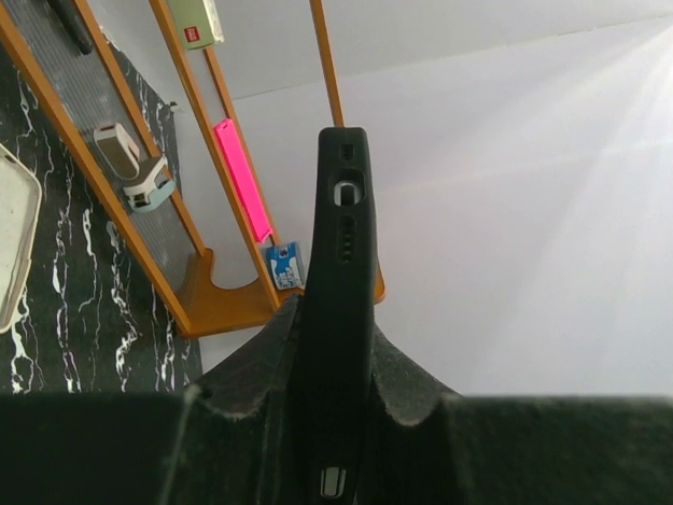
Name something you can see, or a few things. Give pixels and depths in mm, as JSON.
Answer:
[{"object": "black case", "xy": [341, 242], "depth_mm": 96}, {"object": "rack", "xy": [199, 302], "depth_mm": 709}]

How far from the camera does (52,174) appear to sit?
0.457 m

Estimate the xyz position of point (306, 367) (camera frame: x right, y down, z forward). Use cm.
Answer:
(-0.5, 2.0, 8.2)

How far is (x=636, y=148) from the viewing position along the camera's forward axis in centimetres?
78.7

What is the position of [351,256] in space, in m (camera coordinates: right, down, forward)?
(0.003, 0.001, 0.094)

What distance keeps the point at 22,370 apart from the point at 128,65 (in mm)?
498

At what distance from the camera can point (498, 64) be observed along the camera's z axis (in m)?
0.848

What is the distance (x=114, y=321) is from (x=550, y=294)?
643mm

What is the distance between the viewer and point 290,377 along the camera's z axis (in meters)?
0.086

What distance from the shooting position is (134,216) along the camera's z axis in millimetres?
578

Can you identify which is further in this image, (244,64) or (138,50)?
(244,64)

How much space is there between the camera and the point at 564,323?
0.744 metres

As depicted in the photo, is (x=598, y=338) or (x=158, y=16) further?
(x=598, y=338)

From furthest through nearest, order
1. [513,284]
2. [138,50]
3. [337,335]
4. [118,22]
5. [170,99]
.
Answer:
[170,99] > [513,284] > [138,50] > [118,22] > [337,335]

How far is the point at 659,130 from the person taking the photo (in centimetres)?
78.9

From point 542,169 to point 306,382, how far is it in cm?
81.8

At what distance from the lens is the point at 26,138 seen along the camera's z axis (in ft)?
1.405

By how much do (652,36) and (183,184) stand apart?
87.6 cm
